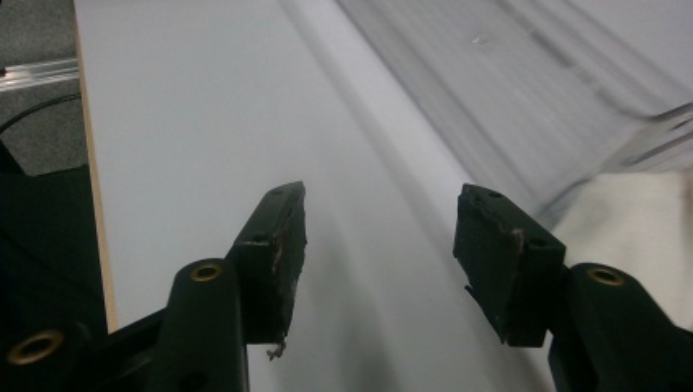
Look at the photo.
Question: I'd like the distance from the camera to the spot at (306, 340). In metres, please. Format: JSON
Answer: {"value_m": 0.140}

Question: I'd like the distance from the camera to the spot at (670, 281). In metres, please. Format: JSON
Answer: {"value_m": 0.113}

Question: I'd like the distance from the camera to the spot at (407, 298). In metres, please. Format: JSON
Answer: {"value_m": 0.152}

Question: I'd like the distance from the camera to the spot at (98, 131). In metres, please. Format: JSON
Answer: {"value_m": 0.187}

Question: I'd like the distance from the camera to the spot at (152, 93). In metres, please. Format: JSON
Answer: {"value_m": 0.203}

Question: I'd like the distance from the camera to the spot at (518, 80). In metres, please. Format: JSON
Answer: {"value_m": 0.231}

